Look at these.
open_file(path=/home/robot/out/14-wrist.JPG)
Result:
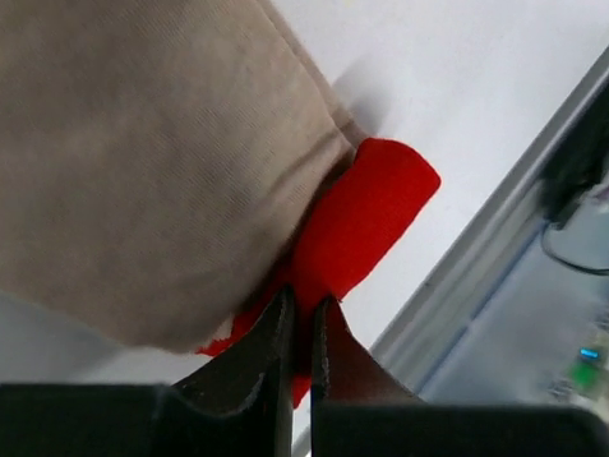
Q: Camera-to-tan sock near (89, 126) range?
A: That's 0.099 metres.
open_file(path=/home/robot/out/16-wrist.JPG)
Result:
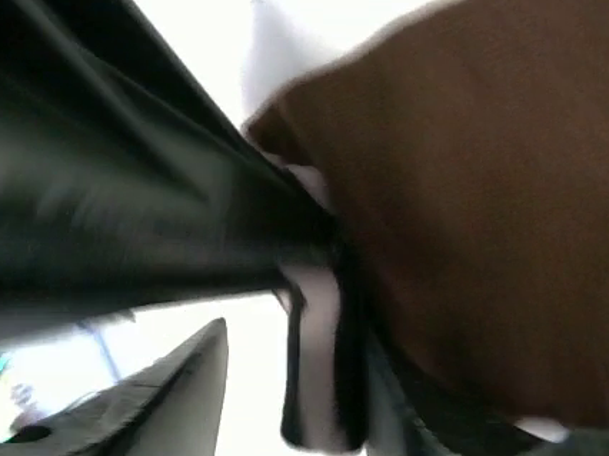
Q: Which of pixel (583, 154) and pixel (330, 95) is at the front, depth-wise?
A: Should be pixel (583, 154).
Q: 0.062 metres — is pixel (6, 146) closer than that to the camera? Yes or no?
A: No
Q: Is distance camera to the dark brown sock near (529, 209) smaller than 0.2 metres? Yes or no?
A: Yes
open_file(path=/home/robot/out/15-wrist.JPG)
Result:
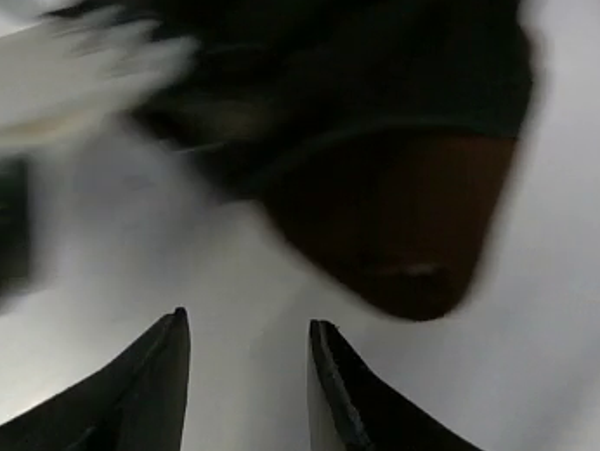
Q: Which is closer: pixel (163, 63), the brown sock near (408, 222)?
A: Pixel (163, 63) is the nearer one.
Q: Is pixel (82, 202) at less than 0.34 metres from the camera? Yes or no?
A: Yes
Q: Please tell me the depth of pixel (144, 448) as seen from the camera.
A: Approximately 0.101 metres.
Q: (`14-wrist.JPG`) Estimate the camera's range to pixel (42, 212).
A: That's 0.100 metres.
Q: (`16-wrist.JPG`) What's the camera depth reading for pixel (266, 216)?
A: I'd estimate 0.112 metres.
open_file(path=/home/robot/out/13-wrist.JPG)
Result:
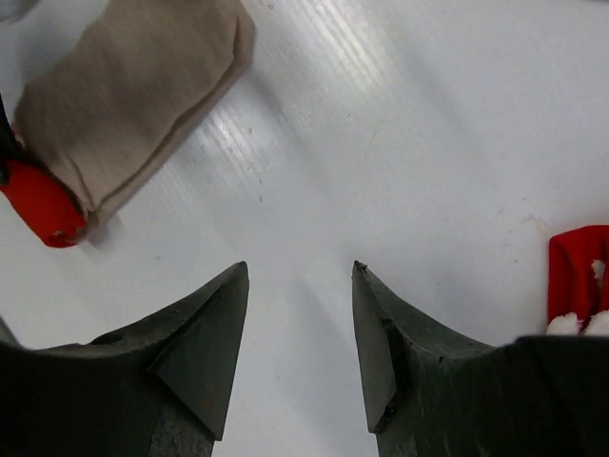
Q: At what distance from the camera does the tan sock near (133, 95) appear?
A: Somewhere near 0.217 metres.
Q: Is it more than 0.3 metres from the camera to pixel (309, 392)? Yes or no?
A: No
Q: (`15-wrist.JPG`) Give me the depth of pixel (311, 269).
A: Pixel (311, 269) sits about 0.224 metres away.
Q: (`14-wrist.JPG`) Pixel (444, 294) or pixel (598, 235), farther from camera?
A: The more distant is pixel (598, 235).
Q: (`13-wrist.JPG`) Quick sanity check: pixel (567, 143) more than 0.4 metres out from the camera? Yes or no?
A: No
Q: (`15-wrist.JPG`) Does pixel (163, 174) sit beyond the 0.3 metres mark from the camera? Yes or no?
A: No
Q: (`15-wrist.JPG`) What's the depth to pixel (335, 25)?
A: 0.135 metres, roughly.
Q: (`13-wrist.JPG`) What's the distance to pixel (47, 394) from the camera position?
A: Looks like 0.044 metres.
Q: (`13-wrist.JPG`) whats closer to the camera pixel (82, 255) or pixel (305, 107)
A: Pixel (305, 107), by the look of it.
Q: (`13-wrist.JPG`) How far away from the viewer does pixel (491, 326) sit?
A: It's roughly 0.206 metres from the lens.
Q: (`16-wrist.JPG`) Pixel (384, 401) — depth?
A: The depth is 0.094 metres.
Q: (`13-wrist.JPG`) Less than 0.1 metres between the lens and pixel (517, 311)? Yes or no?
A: No
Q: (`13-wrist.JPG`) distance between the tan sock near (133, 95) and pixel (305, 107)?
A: ~0.101 metres
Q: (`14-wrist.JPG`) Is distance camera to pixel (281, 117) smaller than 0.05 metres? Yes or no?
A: No
